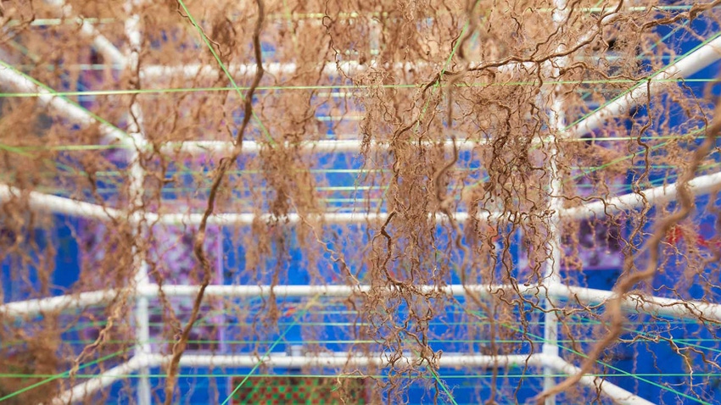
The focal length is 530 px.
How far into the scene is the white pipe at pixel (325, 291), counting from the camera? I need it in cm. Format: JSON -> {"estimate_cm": 181.1}
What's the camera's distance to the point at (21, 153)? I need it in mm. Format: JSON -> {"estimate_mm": 1554}
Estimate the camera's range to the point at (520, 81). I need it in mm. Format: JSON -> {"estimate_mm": 1173}
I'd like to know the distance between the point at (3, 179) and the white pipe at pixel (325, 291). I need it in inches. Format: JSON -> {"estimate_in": 40.1}
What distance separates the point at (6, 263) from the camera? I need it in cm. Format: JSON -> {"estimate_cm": 161.3}
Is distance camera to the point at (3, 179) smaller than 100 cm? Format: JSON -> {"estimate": false}
